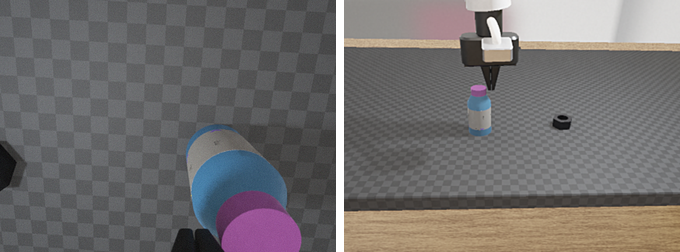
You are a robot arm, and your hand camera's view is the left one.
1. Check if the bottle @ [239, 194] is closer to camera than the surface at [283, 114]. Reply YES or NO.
YES
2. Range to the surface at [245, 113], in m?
Maybe 0.176 m.
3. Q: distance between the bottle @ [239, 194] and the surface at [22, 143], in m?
About 0.170 m, straight-line.
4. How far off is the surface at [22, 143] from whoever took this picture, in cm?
18.6 cm, roughly.
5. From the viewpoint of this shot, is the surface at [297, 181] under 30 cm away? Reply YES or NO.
YES
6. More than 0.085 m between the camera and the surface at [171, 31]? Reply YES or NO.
YES
